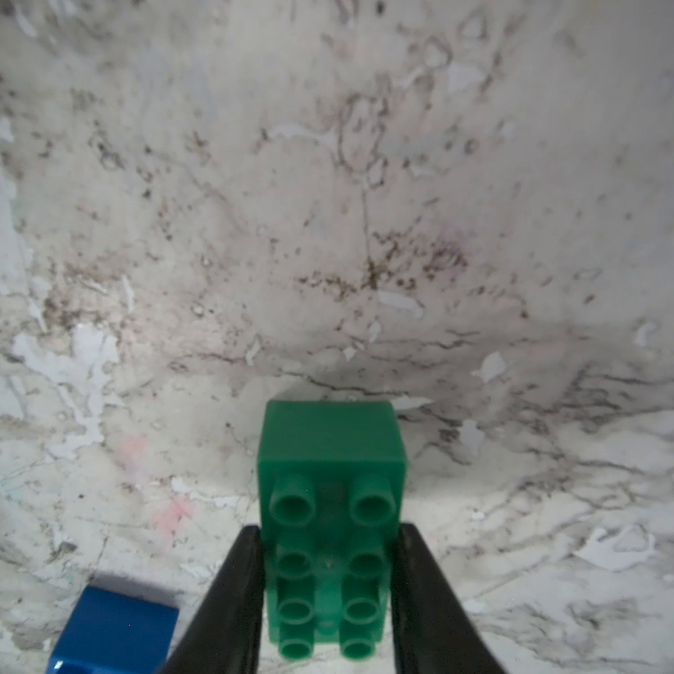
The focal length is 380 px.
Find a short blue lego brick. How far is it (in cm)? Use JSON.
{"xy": [119, 630], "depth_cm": 11.7}
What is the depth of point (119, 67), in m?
0.06
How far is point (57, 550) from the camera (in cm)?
11.5
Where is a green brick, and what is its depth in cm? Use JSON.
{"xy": [332, 452], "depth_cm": 7.9}
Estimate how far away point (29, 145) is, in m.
0.07
